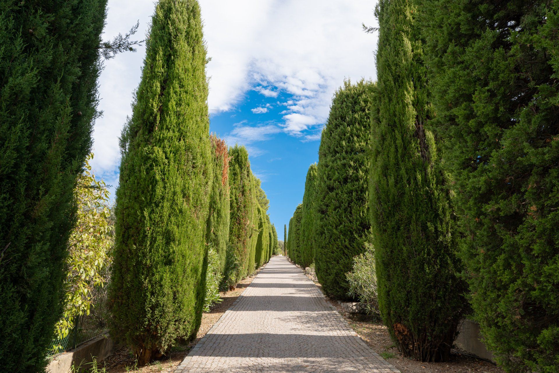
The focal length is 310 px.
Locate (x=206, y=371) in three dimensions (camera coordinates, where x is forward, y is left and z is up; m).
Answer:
(4.21, 0.98, -2.48)

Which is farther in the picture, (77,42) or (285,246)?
(285,246)

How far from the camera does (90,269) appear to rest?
4.36 metres

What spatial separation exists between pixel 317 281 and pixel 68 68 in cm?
1436

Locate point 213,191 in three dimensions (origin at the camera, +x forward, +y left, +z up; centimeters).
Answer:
(958, 201, -14)

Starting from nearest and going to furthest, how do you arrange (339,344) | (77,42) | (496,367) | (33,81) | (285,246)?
(33,81) < (77,42) < (496,367) < (339,344) < (285,246)

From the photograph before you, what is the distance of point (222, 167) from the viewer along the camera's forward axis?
1021 cm

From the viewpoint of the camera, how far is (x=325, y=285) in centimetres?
969

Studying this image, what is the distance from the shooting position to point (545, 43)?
7.24 ft

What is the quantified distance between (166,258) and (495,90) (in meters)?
4.46

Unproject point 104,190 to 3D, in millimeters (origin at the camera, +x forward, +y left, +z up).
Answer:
(4789, 2676, -64)

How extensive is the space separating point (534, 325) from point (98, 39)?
468 cm

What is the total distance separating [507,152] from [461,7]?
60.8 inches

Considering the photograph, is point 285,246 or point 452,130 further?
point 285,246

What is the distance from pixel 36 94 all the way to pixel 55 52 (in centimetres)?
43

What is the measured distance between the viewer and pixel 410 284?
4.58 meters

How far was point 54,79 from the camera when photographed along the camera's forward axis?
2.69 metres

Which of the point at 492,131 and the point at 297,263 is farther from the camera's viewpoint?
the point at 297,263

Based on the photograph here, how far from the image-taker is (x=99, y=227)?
4.59 m

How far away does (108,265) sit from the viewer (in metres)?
5.79

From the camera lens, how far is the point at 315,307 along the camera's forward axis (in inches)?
360

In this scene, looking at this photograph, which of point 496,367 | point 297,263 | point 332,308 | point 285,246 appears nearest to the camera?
point 496,367

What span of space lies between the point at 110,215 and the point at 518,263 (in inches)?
224
